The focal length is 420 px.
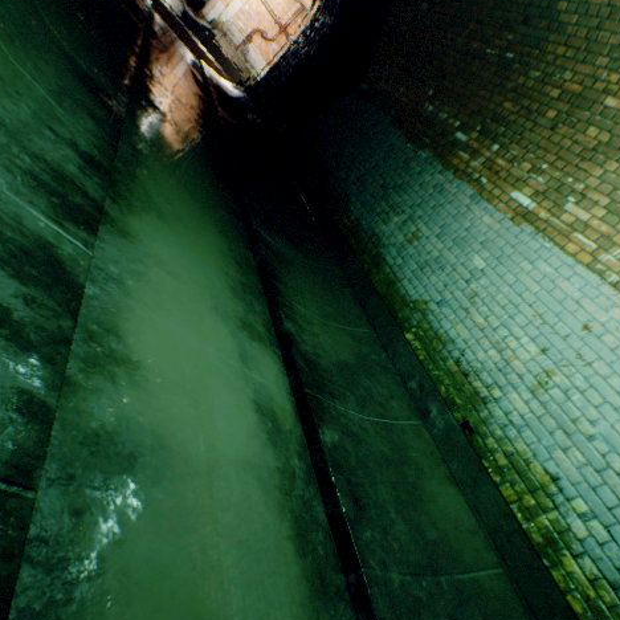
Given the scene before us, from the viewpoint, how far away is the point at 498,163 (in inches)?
200

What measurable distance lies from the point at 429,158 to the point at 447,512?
4661mm

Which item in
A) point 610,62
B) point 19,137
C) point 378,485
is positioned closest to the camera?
point 19,137

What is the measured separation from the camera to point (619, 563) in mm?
2597

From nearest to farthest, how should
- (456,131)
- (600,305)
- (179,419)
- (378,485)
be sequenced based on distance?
(179,419) < (378,485) < (600,305) < (456,131)

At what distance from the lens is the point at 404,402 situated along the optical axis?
3.88m

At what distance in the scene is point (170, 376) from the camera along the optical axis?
2.10m

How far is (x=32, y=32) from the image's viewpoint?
3.03m

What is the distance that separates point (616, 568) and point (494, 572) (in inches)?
28.7

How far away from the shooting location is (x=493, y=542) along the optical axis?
298cm

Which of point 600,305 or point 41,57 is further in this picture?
point 600,305

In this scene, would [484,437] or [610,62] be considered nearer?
[484,437]

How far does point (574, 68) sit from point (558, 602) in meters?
5.04

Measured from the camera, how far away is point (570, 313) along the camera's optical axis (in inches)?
144

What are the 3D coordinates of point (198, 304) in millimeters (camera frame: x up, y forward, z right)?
(29, 2862, -758)

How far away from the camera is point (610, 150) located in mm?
4129

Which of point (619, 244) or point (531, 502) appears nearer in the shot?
point (531, 502)

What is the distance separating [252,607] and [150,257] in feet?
6.79

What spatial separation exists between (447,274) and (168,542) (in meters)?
4.02

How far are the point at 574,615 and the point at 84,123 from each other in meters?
4.50

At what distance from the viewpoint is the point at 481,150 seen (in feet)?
17.6

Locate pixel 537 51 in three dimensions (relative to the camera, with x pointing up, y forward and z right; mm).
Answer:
(2993, 5206, 2644)

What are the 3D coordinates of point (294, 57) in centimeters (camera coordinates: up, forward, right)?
(679, 1205, -43)
